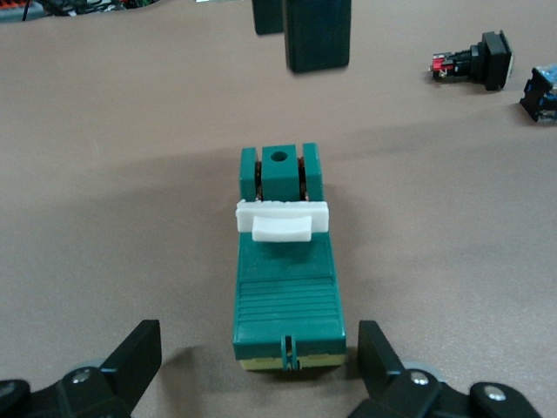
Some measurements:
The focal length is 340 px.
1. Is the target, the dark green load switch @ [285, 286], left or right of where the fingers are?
Right, that's it.
